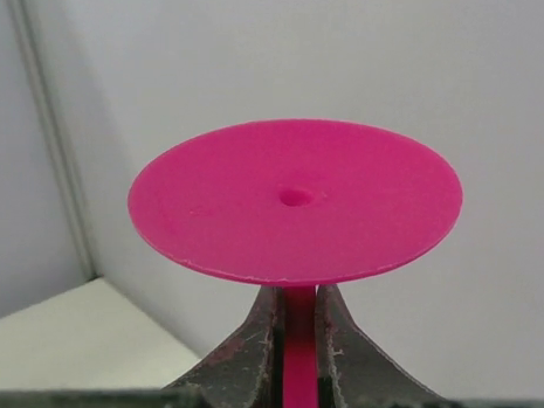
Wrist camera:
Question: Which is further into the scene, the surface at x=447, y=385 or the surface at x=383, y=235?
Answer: The surface at x=447, y=385

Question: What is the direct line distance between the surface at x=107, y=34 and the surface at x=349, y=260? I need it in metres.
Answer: Roughly 0.688 m

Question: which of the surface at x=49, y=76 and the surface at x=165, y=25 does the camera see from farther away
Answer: The surface at x=49, y=76

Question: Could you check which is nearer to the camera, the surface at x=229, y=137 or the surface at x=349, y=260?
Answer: The surface at x=349, y=260

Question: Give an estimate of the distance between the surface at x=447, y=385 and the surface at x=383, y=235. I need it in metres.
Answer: Roughly 0.368 m

